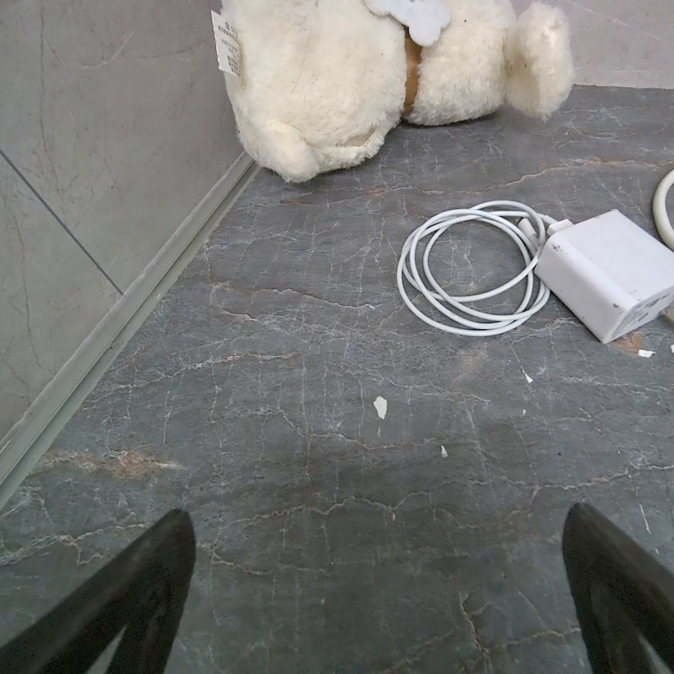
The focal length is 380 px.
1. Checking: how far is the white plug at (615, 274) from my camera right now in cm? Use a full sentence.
The white plug at (615, 274) appears at a camera distance of 17.4 centimetres.
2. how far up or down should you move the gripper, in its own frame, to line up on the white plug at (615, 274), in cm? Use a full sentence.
The up/down offset of the white plug at (615, 274) from the tool axis, in the end effector's frame, is 2.6 centimetres up.
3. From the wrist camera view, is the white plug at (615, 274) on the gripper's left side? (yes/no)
No
